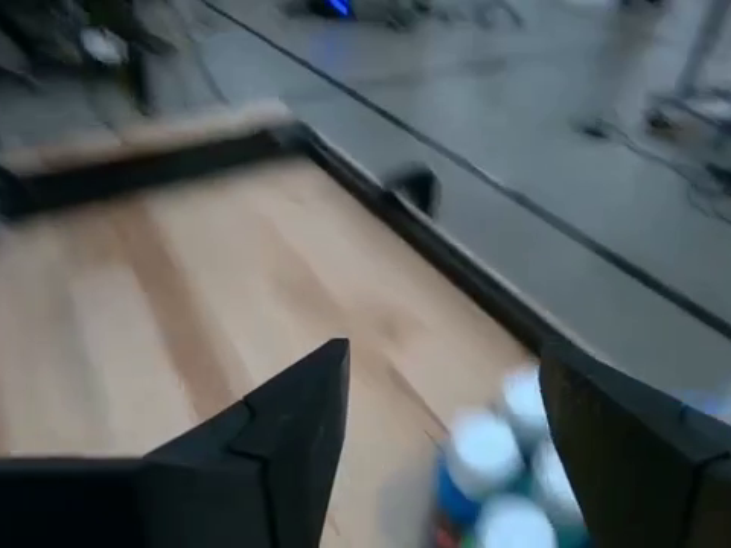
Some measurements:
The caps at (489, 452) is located 3.8 in from the end effector's fingertips.
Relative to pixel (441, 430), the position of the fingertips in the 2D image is higher.
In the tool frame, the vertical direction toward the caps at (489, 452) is down.
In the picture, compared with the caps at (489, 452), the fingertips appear higher.
